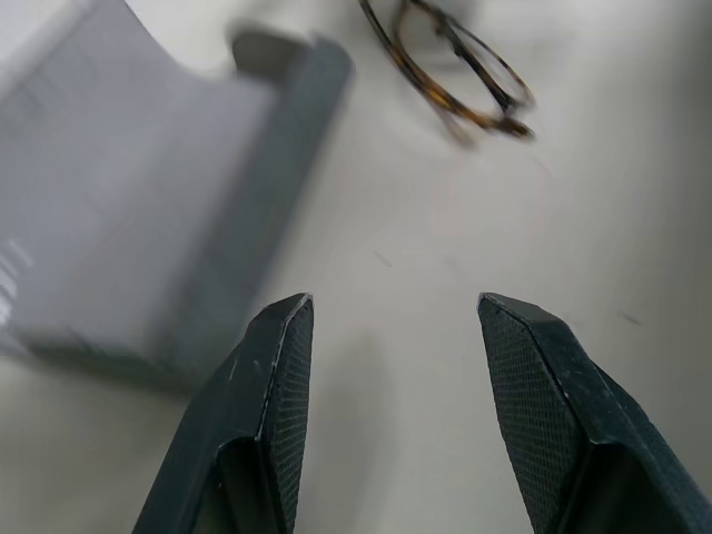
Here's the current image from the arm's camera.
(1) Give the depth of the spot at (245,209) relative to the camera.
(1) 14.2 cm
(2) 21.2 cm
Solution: (1)
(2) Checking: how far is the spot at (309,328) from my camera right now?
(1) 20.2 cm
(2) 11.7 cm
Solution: (2)
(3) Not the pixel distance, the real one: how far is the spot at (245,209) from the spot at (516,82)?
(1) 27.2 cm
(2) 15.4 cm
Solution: (2)
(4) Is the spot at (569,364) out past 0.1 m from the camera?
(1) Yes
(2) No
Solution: (2)
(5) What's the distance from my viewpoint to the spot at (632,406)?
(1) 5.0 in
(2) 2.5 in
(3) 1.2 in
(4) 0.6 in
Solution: (2)
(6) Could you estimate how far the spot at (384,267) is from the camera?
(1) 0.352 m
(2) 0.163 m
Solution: (2)
